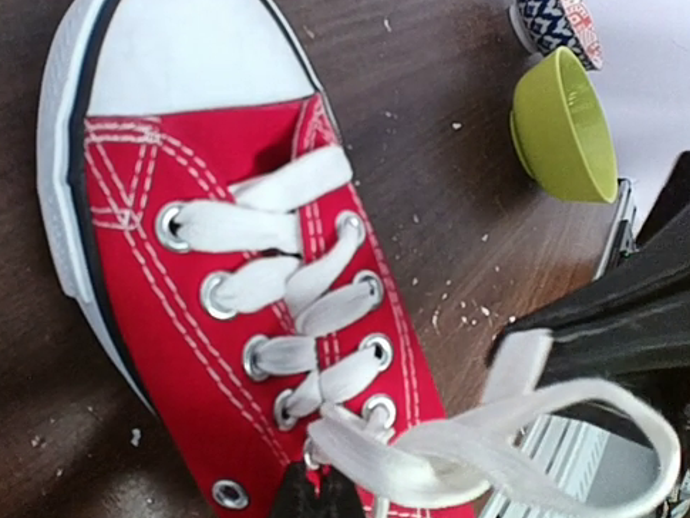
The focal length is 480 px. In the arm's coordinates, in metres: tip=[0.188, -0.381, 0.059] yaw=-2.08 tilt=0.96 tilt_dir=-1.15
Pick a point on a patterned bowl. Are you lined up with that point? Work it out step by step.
Patterned bowl: at (548, 14)
Going straight down, the gripper lands at: (317, 484)
Gap right in the picture ≈ 0.231 m
Gap up in the picture ≈ 0.279 m
Picture right, in the arm's axes = (cos(yaw), sin(yaw)) = (cos(-2.08), sin(-2.08)) = (-0.487, -0.873)
Picture up, in the arm's axes = (-sin(yaw), cos(yaw)) = (0.873, -0.487)
Move = gap right × picture right + gap up × picture up = 0.231 × (-0.487, -0.873) + 0.279 × (0.873, -0.487) = (0.131, -0.338) m
Goal = tip + move = (0.188, -0.381) + (0.131, -0.338) = (0.319, -0.719) m
Distance to move = √(0.131² + (-0.338)²) = 0.362 m
Lined up (within 0.02 m)? 0.362 ≥ 0.02, so no
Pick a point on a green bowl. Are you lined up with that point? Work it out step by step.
Green bowl: at (561, 134)
Going straight down, the gripper lands at: (317, 484)
Gap right in the picture ≈ 0.192 m
Gap up in the picture ≈ 0.156 m
Picture right, in the arm's axes = (cos(yaw), sin(yaw)) = (cos(-2.08), sin(-2.08)) = (-0.487, -0.873)
Picture up, in the arm's axes = (-sin(yaw), cos(yaw)) = (0.873, -0.487)
Move = gap right × picture right + gap up × picture up = 0.192 × (-0.487, -0.873) + 0.156 × (0.873, -0.487) = (0.043, -0.244) m
Goal = tip + move = (0.188, -0.381) + (0.043, -0.244) = (0.231, -0.625) m
Distance to move = √(0.043² + (-0.244)²) = 0.248 m
Lined up (within 0.02 m)? 0.248 ≥ 0.02, so no
